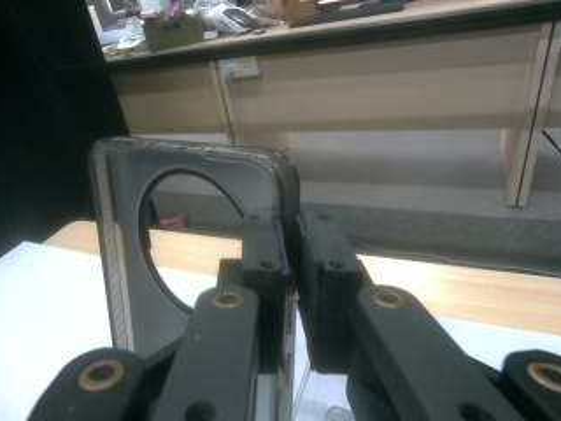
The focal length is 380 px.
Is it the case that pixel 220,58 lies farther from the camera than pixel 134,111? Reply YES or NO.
NO
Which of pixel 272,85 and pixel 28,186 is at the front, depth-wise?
That's pixel 28,186.
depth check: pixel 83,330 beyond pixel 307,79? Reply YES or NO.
NO
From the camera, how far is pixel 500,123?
Close to 4.8 feet.
